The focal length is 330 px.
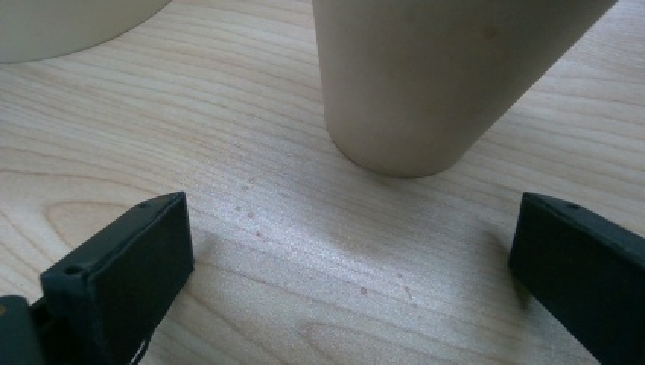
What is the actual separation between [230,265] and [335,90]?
5.9cm

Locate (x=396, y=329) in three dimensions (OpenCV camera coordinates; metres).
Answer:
(0.021, 0.041, 0.091)

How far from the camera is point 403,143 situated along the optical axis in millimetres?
89

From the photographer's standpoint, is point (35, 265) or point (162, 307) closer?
point (162, 307)

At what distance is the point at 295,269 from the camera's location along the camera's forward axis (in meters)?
0.10

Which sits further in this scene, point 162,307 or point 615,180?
point 615,180

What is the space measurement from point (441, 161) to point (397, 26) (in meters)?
0.06

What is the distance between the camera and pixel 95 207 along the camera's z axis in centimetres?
10.7

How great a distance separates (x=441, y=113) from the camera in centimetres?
7.4

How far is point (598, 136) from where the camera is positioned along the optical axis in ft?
0.39

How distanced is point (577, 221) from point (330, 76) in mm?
64

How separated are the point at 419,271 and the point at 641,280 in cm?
5.0

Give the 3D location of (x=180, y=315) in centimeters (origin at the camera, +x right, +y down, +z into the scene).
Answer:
(-4.0, 3.8, 9.3)

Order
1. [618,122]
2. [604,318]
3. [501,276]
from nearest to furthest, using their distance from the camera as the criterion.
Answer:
[604,318] < [501,276] < [618,122]

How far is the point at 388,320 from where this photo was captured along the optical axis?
0.302 ft

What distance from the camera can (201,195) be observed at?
0.11 meters

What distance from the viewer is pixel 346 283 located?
0.317 ft

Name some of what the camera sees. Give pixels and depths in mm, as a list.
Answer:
- cup [434,75]: 63 mm
